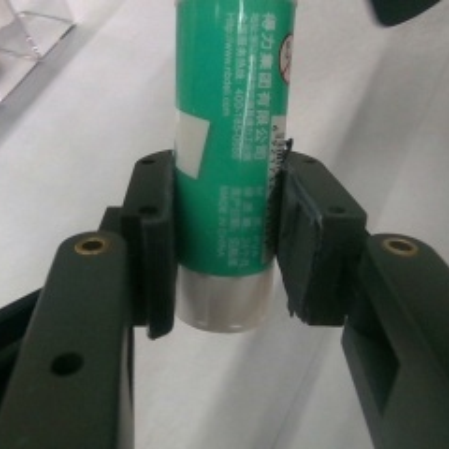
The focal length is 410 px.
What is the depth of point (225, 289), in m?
0.084
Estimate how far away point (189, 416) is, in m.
0.145
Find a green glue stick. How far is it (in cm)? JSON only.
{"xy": [232, 32], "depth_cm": 7.0}
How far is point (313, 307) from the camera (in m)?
0.073
